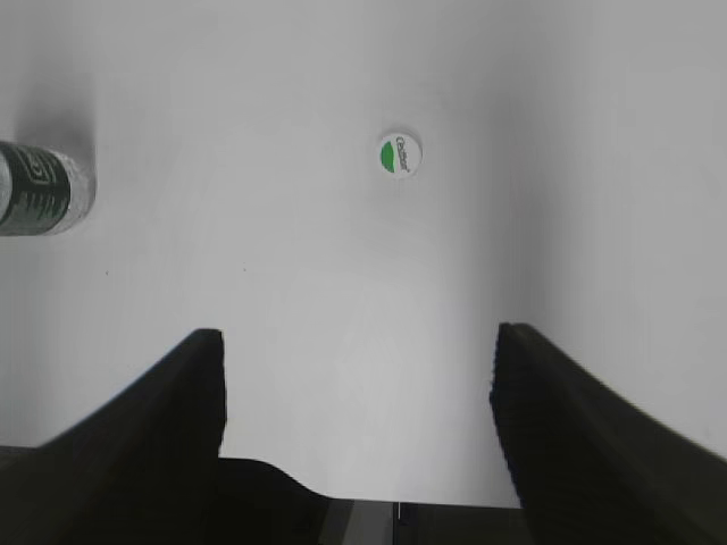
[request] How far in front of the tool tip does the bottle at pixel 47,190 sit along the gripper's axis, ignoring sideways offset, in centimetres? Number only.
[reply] 23.2
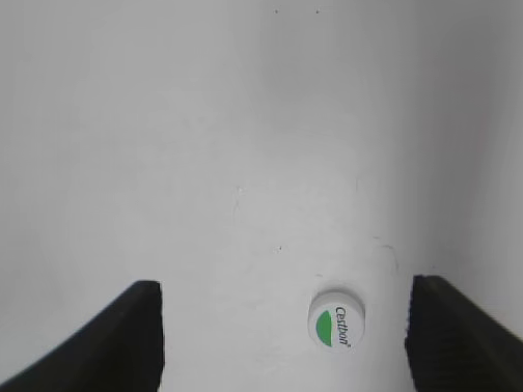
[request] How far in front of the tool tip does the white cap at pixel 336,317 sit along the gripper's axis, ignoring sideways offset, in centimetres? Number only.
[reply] 13.0
